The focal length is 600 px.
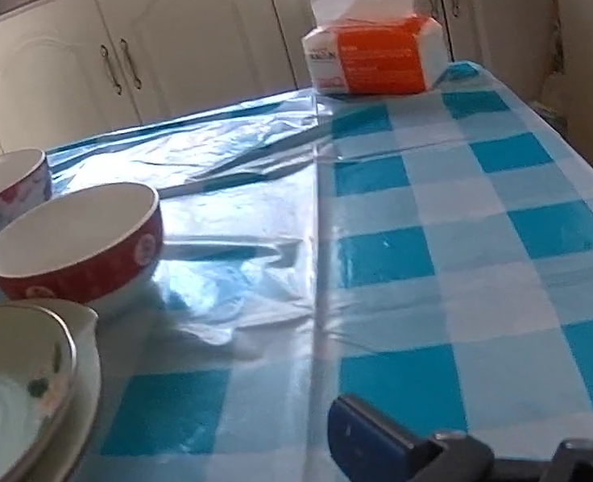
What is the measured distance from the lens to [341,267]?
333 mm

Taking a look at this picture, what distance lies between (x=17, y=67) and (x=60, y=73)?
112 millimetres

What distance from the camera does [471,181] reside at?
387 mm

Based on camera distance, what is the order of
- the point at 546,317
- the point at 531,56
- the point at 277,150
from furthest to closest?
the point at 531,56 > the point at 277,150 > the point at 546,317

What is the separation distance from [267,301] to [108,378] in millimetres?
92

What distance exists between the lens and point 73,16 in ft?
4.140

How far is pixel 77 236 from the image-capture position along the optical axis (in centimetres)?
34.8

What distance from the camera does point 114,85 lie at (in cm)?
135.3

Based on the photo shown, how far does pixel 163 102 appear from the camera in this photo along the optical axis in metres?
1.385

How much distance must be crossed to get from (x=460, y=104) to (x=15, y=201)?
374 millimetres

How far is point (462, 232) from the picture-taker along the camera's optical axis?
0.336m

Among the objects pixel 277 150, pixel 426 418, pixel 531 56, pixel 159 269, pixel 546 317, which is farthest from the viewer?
pixel 531 56

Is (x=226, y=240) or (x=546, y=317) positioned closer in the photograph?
(x=546, y=317)

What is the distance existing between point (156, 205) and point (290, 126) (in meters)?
0.245

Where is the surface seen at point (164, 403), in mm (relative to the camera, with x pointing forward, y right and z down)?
(263, -58, 74)

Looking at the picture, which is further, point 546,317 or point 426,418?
point 546,317

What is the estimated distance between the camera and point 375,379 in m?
0.253

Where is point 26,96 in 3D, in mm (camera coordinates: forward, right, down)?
(1348, -650, -365)

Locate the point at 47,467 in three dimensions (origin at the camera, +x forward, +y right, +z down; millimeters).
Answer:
(195, -87, 83)

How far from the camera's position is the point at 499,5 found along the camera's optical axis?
1.300 metres

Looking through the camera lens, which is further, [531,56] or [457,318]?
[531,56]

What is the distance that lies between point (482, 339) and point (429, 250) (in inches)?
3.16

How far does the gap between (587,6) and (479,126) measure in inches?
23.46
